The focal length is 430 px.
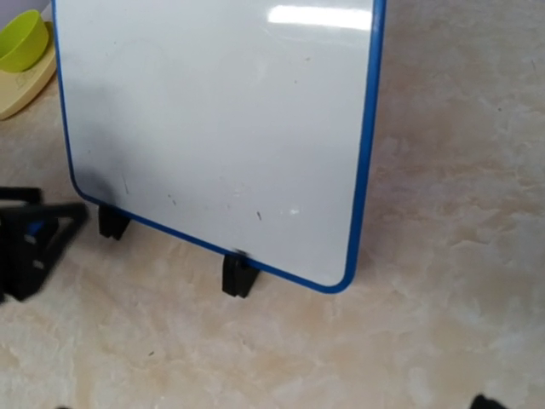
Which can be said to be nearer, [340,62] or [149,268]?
[340,62]

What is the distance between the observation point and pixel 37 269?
0.979ft

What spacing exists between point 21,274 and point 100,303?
10.2cm

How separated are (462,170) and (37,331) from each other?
0.408 m

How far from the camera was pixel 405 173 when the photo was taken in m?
0.329

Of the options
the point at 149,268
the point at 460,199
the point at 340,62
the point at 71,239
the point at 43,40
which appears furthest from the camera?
the point at 43,40

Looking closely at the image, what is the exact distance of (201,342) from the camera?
0.324 meters

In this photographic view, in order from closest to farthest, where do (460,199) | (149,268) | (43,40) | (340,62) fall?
(340,62) → (460,199) → (149,268) → (43,40)

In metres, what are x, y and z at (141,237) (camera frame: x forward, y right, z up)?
(0.391, -0.117, -0.030)

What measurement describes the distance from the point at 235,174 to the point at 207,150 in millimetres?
27

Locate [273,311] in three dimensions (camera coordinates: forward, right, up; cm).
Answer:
(31.6, 0.4, -7.8)

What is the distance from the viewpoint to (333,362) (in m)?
0.285

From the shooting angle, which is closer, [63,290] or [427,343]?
[427,343]

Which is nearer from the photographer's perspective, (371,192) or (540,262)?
(540,262)

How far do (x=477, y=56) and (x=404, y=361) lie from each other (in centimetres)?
26.8

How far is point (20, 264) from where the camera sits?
28.2cm

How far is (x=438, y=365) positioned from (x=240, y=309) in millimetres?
148

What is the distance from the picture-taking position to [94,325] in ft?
1.198

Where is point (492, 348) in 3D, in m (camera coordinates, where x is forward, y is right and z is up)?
(0.253, 0.144, -0.092)

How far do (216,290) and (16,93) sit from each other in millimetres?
500

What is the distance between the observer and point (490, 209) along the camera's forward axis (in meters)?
0.293

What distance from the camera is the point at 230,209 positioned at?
1.007 feet

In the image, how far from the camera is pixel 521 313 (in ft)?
0.836
